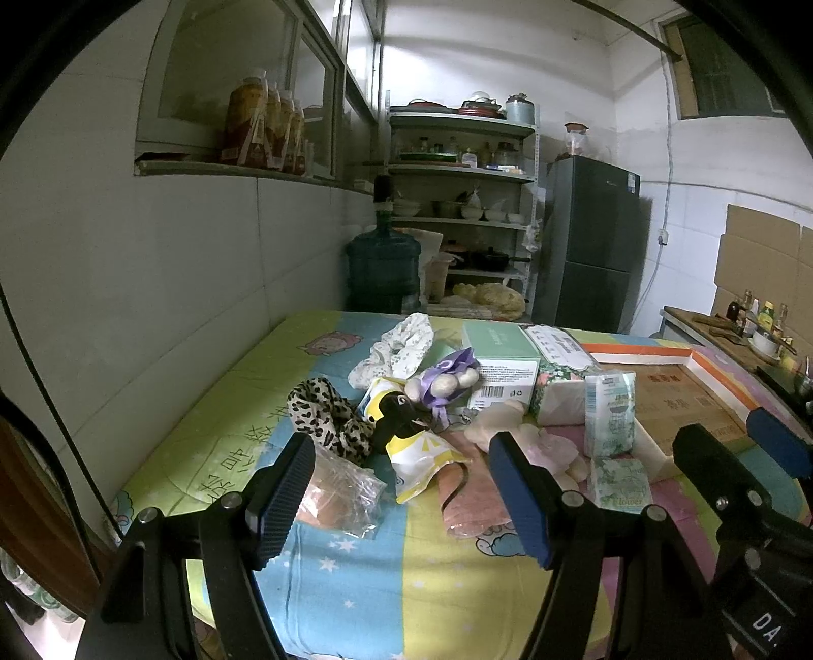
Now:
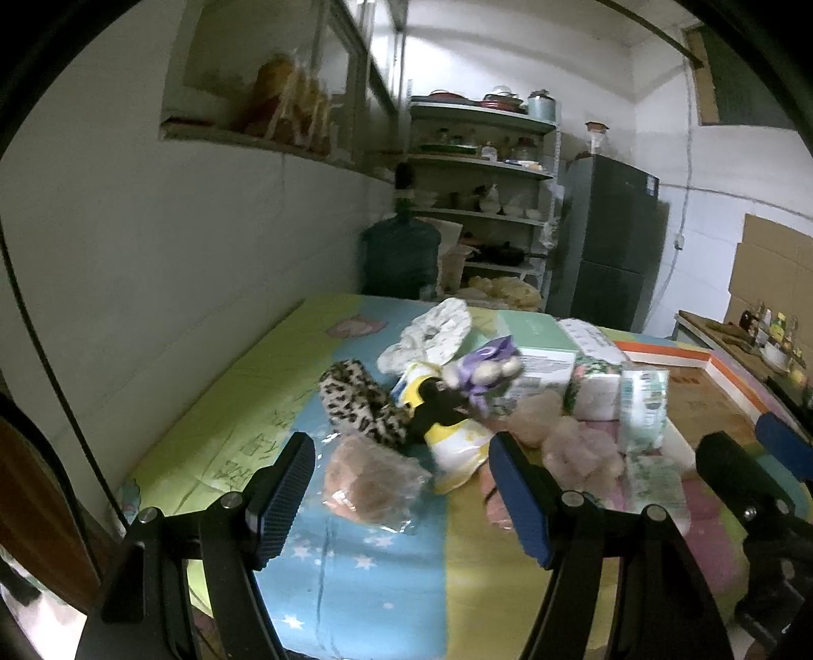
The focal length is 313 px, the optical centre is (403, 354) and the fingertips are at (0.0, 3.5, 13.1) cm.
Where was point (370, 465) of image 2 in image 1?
[330, 476]
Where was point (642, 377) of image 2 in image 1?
[605, 382]
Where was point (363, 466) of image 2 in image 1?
[323, 478]
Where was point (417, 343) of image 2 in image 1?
[385, 358]
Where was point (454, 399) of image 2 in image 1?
[414, 412]
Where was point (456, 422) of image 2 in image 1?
[413, 434]
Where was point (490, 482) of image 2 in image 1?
[449, 489]
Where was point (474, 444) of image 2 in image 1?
[430, 454]
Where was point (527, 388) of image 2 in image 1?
[491, 397]
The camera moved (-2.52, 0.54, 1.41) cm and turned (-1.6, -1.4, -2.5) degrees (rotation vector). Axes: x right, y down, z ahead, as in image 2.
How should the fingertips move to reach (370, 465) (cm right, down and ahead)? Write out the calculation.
Match in image 1: (330, 476)
Lens distortion: too large to triangulate
Depth: about 15.8 cm
Right of the camera: about -1.8 cm
Down from the camera: about 5.9 cm
From the fingertips = (right, down, depth) - fingertips = (-1.8, 5.9, 15.8) - (0.0, 3.5, 13.1) = (-1.8, 2.4, 2.7) cm
If I closed now, would that point be between the fingertips? no
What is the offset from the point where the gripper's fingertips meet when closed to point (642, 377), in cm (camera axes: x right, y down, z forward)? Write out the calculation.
Match in image 1: (605, 382)
Lens distortion: too large to triangulate
Depth: about 20.0 cm
Right of the camera: about 19.5 cm
Down from the camera: about 1.9 cm
From the fingertips = (right, down, depth) - fingertips = (19.5, 1.9, 20.0) - (0.0, 3.5, 13.1) = (19.5, -1.6, 6.9) cm
If I closed now, would that point be between the fingertips? no
